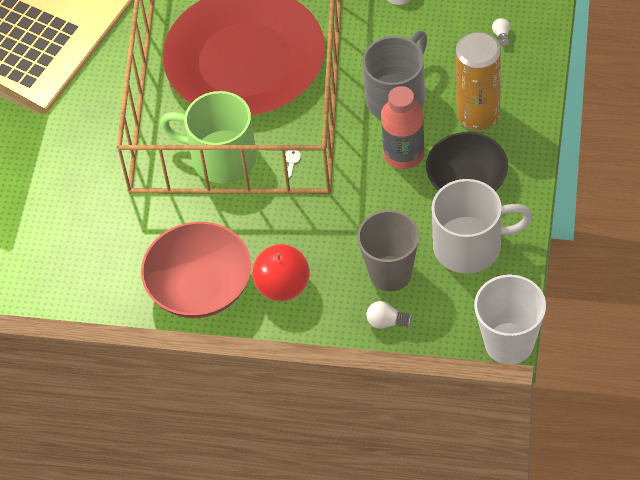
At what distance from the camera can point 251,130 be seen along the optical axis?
2535 mm

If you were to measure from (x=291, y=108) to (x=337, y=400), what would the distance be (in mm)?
699

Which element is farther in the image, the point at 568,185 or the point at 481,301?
the point at 568,185

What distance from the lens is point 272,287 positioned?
2430mm

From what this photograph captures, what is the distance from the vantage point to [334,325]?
2450 millimetres

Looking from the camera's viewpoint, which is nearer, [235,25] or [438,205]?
[438,205]

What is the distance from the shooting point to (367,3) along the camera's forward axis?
270.9 cm

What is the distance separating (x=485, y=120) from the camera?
2568 millimetres

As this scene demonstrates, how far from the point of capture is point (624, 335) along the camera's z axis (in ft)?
11.483

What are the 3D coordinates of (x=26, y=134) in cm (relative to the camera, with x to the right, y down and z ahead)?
(-36.6, -13.2, 263.0)

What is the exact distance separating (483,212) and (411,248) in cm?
10.6

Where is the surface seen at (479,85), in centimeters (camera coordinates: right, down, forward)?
(19.0, -18.4, 250.7)

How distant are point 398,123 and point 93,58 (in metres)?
0.439

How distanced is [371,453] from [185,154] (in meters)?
0.639

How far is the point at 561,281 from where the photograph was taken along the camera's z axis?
356.5cm

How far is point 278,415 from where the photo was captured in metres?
2.048

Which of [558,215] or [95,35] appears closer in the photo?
[95,35]

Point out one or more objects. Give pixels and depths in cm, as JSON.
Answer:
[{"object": "mug", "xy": [394, 69], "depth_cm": 263.2}]
